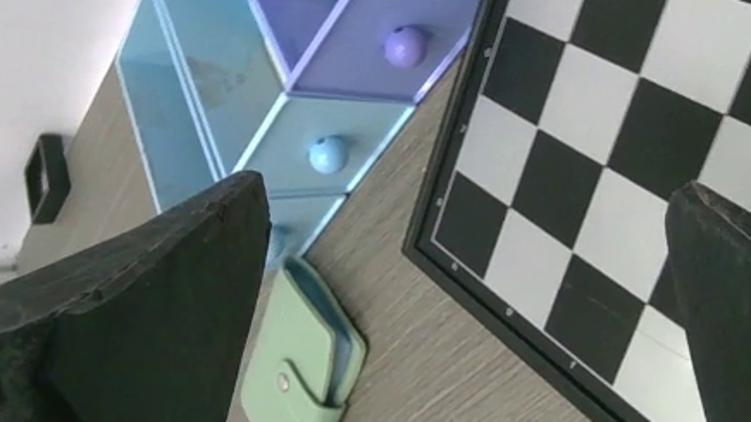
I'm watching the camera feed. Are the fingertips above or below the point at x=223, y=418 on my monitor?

The fingertips appear above the point at x=223, y=418 in the photo.

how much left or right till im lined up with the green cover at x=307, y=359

Approximately 9.0 cm left.

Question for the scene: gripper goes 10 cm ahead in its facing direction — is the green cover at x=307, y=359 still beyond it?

no

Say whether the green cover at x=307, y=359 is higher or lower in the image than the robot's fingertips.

The green cover at x=307, y=359 is lower in the image.

